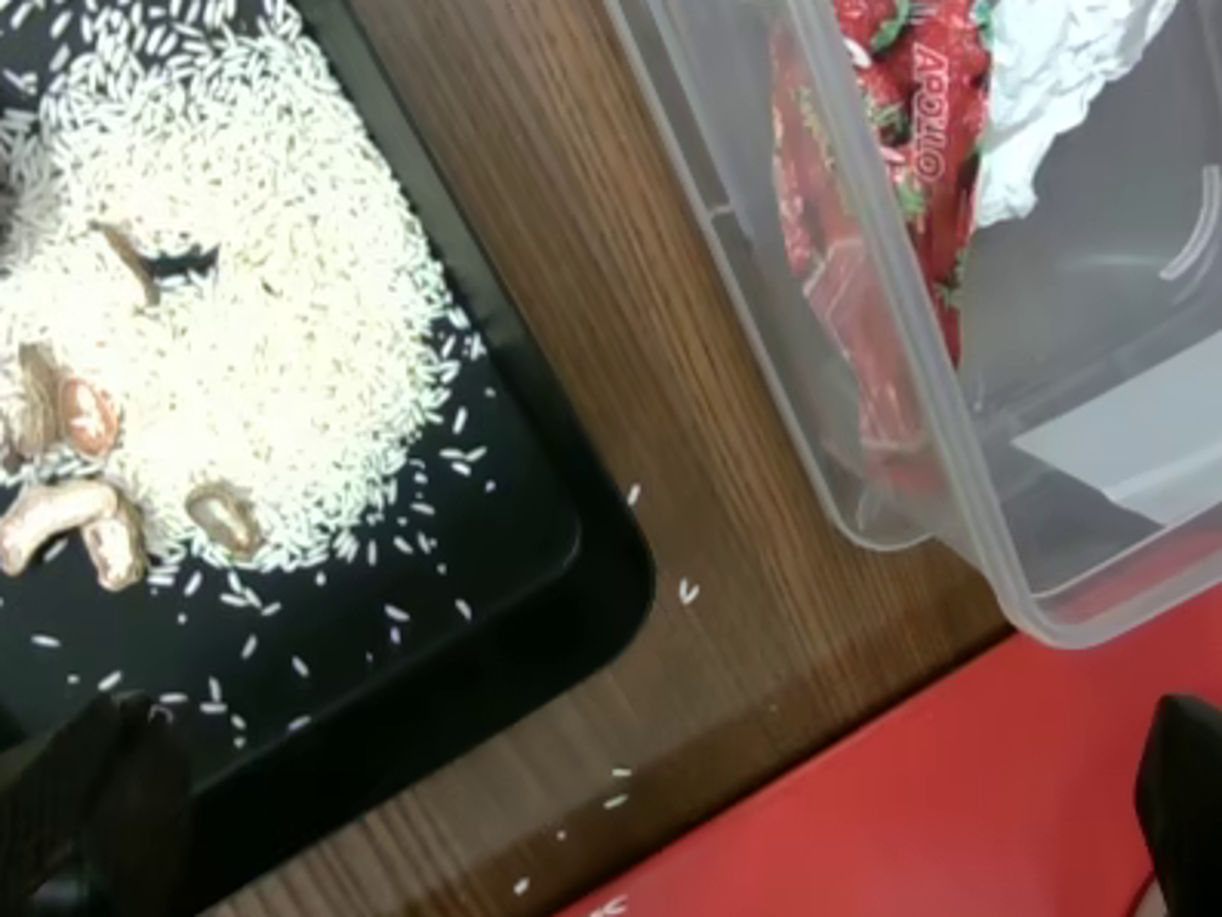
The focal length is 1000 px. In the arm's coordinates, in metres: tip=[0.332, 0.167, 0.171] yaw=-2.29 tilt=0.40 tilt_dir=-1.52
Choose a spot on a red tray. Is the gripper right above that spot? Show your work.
Red tray: pixel (946, 832)
Spot straight below the gripper: (466, 402)
Offset right in the image ≈ 0.159 m
Offset up in the image ≈ -0.161 m
Image right, in the arm's axes = (cos(yaw), sin(yaw)) = (cos(-2.29), sin(-2.29)) = (-0.659, -0.752)
Image up, in the arm's axes = (-sin(yaw), cos(yaw)) = (0.752, -0.659)
Move = offset right · image right + offset up · image up = 0.159 · (-0.659, -0.752) + (-0.161) · (0.752, -0.659) = (-0.226, -0.013) m
Goal = tip + move = (0.332, 0.167) + (-0.226, -0.013) = (0.106, 0.154) m
Distance to move = √((-0.226)² + (-0.013)²) = 0.226 m
Lined up (within 0.02 m)? 0.226 ≥ 0.02, so no
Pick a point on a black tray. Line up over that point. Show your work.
Black tray: pixel (410, 693)
Spot straight below the gripper: (466, 402)
Offset right in the image ≈ -0.017 m
Offset up in the image ≈ -0.080 m
Image right, in the arm's axes = (cos(yaw), sin(yaw)) = (cos(-2.29), sin(-2.29)) = (-0.659, -0.752)
Image up, in the arm's axes = (-sin(yaw), cos(yaw)) = (0.752, -0.659)
Move = offset right · image right + offset up · image up = -0.017 · (-0.659, -0.752) + (-0.080) · (0.752, -0.659) = (-0.049, 0.066) m
Goal = tip + move = (0.332, 0.167) + (-0.049, 0.066) = (0.283, 0.233) m
Distance to move = √((-0.049)² + 0.066²) = 0.082 m
Already lined up (within 0.02 m)? 0.082 ≥ 0.02, so no
